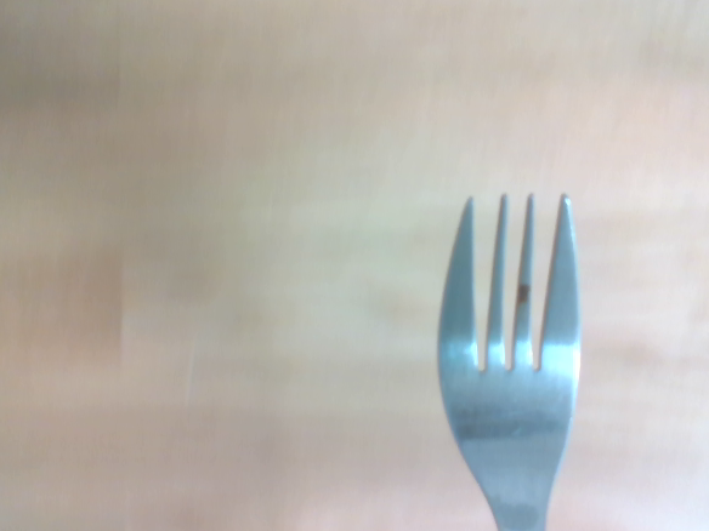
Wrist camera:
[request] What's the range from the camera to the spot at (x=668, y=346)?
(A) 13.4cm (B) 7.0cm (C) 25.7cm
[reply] C
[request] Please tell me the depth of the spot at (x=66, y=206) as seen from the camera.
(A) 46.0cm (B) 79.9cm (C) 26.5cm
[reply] C
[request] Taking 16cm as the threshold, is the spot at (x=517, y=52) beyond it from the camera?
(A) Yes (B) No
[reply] A
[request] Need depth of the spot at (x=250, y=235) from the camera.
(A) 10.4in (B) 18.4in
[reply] A
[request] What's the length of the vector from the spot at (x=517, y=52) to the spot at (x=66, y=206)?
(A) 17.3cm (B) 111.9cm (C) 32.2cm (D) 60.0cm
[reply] A
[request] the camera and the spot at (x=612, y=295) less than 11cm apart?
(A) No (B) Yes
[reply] A
